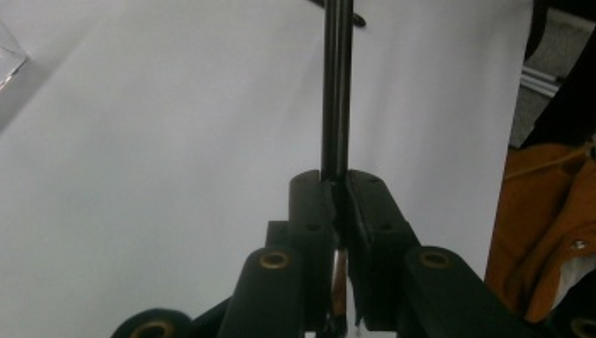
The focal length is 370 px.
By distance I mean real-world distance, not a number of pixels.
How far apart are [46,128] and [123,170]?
5.4 cm

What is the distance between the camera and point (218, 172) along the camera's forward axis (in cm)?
21.2

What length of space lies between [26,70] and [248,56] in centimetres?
13.8

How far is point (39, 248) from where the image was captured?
18.2cm

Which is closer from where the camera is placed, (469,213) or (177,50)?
(469,213)

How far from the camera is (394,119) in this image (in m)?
0.244

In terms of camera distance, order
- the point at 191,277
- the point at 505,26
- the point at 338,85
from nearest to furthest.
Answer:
the point at 338,85, the point at 191,277, the point at 505,26

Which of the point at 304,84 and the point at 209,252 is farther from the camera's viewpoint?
the point at 304,84

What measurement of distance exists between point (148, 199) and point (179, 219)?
0.021 meters

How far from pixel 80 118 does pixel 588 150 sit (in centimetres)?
38.8

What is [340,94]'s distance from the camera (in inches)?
3.29

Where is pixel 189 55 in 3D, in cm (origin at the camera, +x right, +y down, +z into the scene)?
(-7.3, -7.6, 24.9)

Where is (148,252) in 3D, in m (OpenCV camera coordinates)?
(-0.077, 0.043, 0.187)

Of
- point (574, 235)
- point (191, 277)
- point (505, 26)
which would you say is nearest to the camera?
point (191, 277)

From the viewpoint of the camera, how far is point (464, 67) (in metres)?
0.273

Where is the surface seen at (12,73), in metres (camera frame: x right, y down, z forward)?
(-0.174, -0.058, 0.225)

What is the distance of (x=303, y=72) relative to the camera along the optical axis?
254 millimetres

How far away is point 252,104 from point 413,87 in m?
0.113

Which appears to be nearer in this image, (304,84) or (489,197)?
(489,197)

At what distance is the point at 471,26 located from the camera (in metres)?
0.294

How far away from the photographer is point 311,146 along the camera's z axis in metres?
0.228

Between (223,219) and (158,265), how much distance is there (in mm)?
40

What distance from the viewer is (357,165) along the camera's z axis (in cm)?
22.5
